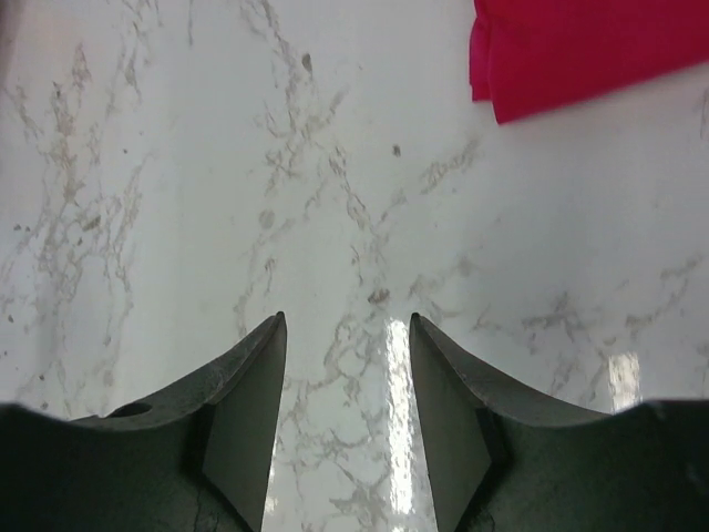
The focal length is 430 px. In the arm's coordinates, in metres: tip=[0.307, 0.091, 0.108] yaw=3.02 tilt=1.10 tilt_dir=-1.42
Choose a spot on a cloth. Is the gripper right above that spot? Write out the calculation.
Cloth: at (543, 54)
Where the gripper would land: (428, 331)
Gap right in the picture ≈ 0.068 m
Gap up in the picture ≈ 0.121 m
Picture right, in the arm's axes = (cos(yaw), sin(yaw)) = (cos(3.02), sin(3.02)) = (-0.993, 0.121)
Picture up, in the arm's axes = (-sin(yaw), cos(yaw)) = (-0.121, -0.993)
Move = gap right · picture right + gap up · picture up = 0.068 · (-0.993, 0.121) + 0.121 · (-0.121, -0.993) = (-0.082, -0.112) m
Target = tip + move = (0.307, 0.091) + (-0.082, -0.112) = (0.225, -0.021) m
Length of the move = √((-0.082)² + (-0.112)²) = 0.139 m
Lined up (within 0.02 m)? 0.139 ≥ 0.02, so no
